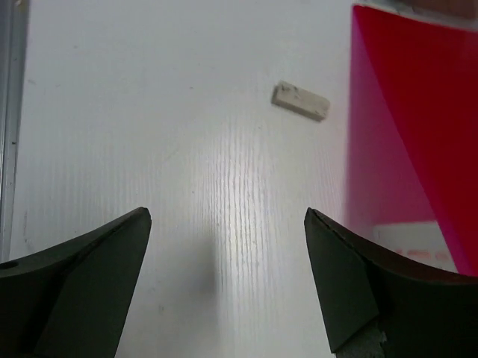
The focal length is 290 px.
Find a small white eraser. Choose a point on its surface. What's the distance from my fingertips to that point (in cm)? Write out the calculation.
Where the fingertips would meet: at (226, 216), depth: about 14.9 cm
Small white eraser: at (309, 104), depth: about 28.1 cm
Forward = object depth - fingertip depth = 28.1 - 14.9 = 13.2 cm
Right of the fingertips: about 7.4 cm
Down from the fingertips: about -9.2 cm
Distance = sqrt(forward^2 + right^2 + down^2) = sqrt(13.2^2 + 7.4^2 + (-9.2)^2) = 17.7 cm
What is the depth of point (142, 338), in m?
0.218
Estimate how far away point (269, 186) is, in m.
0.266
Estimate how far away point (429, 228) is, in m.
0.226
